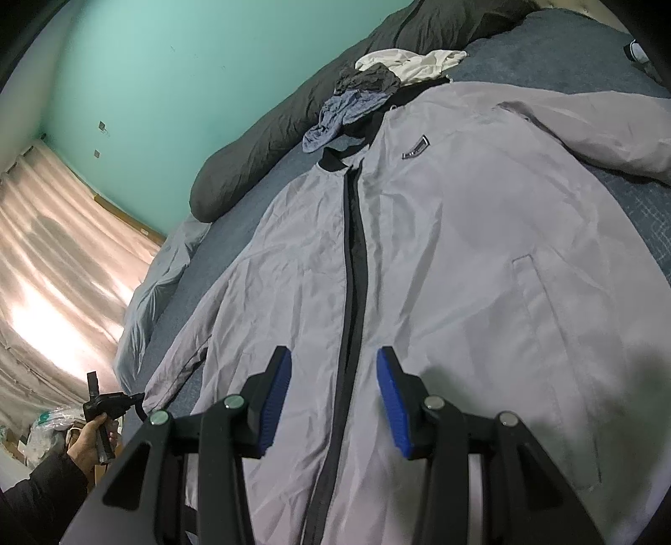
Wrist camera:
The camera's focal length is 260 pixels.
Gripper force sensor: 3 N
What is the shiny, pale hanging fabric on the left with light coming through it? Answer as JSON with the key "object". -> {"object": "curtain"}
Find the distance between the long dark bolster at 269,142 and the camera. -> 85.0cm, roughly.
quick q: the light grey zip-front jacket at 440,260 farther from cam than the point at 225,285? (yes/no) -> no
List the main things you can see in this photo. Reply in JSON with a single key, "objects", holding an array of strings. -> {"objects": ["light grey jacket", "bed", "long dark bolster", "pile of clothes", "curtain", "teal wall", "black gripper with blue pads", "hand holding a black device", "plastic bag"]}
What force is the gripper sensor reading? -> 3 N
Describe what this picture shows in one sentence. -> A light grey jacket with a dark front strip lies spread out on a bed in a teal-walled room, with a black gripper in the foreground and a hand holding another black device at the left.
